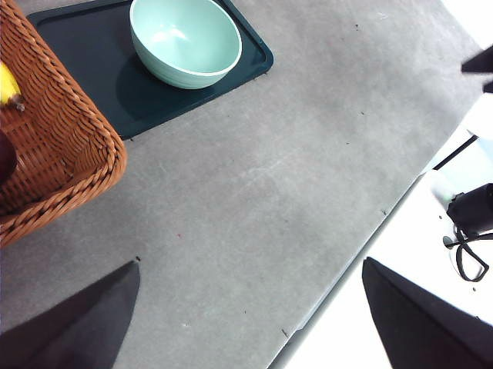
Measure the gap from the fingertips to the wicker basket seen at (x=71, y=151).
approximately 0.247 m
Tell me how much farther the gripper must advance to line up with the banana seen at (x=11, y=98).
approximately 0.181 m
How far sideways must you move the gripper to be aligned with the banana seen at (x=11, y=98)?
0.193 m to the left
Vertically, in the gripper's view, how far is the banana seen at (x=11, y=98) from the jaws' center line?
0.038 m up
